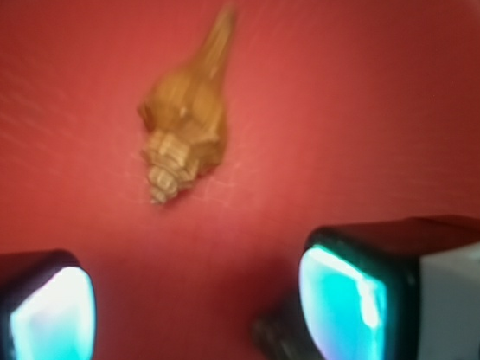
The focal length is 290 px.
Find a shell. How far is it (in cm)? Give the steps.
Pixel: (182, 112)
Endpoints: (144, 101), (224, 107)
Apparent size = √((224 − 144)² + (107 − 101)²) = 80 px
Actual size ≈ 3.1 cm
Depth = focal length × actual size ÷ apparent size = 290 × 3.1 ÷ 80 = 11.2 cm
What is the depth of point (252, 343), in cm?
11.0
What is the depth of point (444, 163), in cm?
12.1
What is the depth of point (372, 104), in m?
0.12
